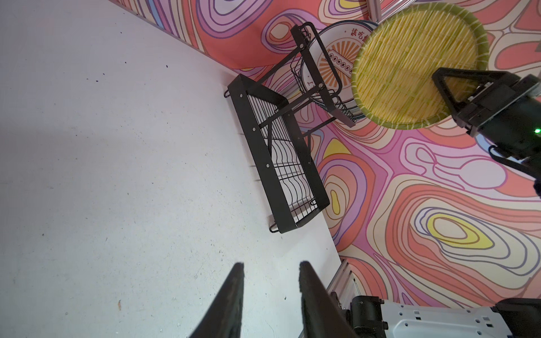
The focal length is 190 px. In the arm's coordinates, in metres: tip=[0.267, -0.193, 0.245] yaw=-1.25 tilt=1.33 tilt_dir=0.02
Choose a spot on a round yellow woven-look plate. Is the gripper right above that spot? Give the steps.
Round yellow woven-look plate: pixel (432, 35)
Going straight down, the gripper lands at: (110, 310)
Offset right in the picture ≈ 0.155 m
Offset up in the picture ≈ 0.313 m
Picture right, in the arm's axes = (cos(yaw), sin(yaw)) = (cos(-1.25), sin(-1.25)) = (0.315, -0.949)
Picture up, in the arm's axes = (-sin(yaw), cos(yaw)) = (0.949, 0.315)
Move = offset right × picture right + offset up × picture up = 0.155 × (0.315, -0.949) + 0.313 × (0.949, 0.315) = (0.346, -0.049) m
Target = tip + move = (0.267, -0.193) + (0.346, -0.049) = (0.613, -0.242) m
Length of the move = √(0.346² + (-0.049)²) = 0.349 m
Lined up (within 0.02 m)? 0.349 ≥ 0.02, so no
